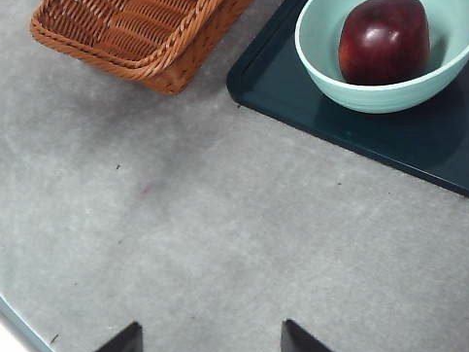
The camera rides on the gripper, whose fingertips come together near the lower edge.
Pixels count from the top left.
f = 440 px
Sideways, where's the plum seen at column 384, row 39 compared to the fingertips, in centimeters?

11.4 centimeters right.

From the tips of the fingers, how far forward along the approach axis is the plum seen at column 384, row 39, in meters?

Approx. 0.212 meters.

